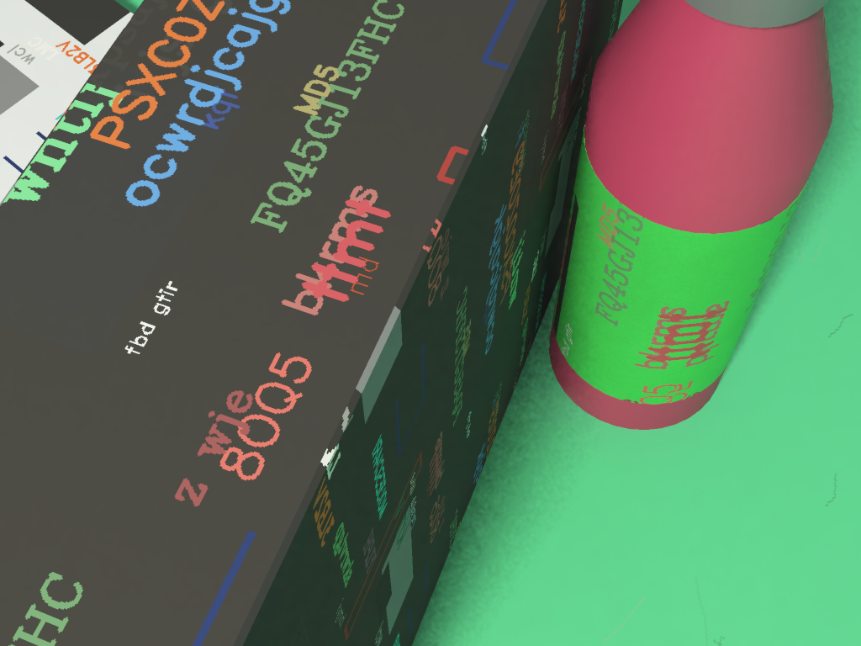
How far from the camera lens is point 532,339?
1.062ft

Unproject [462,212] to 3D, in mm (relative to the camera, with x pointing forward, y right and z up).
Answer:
(176, 5, 16)

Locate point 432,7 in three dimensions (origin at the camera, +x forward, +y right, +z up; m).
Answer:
(0.185, 0.000, 0.048)

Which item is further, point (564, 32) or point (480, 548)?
point (480, 548)

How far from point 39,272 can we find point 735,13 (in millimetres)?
118

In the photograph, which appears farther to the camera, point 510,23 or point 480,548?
point 480,548

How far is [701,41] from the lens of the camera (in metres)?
0.21

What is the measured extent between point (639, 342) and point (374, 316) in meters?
0.13

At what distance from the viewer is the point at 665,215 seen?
0.775ft

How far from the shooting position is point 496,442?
31.4 centimetres

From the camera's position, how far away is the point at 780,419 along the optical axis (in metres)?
0.32

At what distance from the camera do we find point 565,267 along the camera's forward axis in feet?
0.94

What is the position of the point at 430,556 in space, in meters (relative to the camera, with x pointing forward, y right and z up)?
(0.266, 0.000, -0.051)

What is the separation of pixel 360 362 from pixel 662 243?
0.11 m

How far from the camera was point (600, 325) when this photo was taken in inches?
11.06

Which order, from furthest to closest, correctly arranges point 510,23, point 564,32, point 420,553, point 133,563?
point 420,553 > point 564,32 > point 510,23 > point 133,563

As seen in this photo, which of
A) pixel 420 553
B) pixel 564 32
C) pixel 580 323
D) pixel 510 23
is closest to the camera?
pixel 510 23

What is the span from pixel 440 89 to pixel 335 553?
0.07 metres

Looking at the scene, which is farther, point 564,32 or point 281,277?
point 564,32

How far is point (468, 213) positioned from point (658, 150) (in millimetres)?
59

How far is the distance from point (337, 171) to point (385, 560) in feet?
0.25

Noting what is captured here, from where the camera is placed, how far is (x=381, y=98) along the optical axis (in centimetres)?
17.6

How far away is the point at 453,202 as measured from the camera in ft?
0.55
